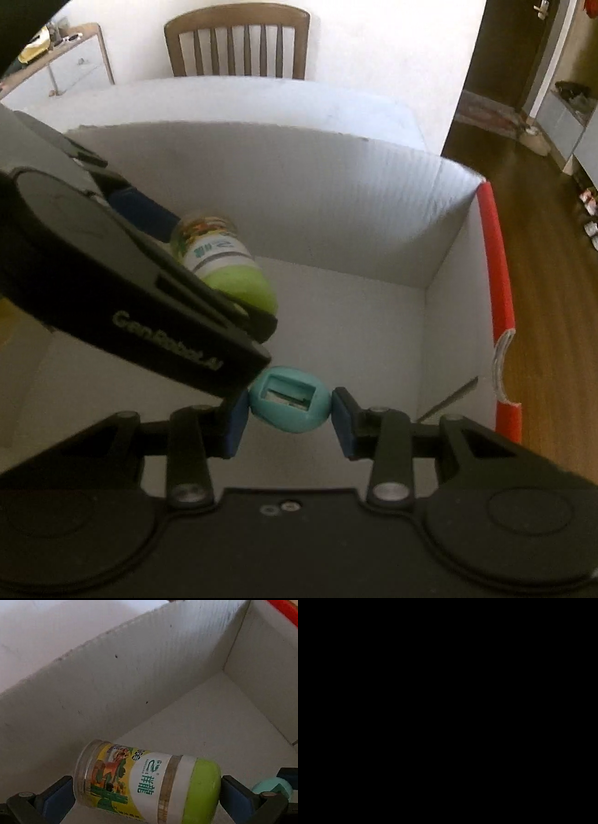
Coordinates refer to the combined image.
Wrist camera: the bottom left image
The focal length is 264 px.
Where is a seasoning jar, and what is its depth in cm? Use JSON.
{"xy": [147, 786], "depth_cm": 13.1}
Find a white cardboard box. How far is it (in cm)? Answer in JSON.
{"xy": [66, 699], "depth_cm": 13.3}
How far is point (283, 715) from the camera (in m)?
0.204
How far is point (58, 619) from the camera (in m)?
0.271
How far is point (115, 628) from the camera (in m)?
0.122
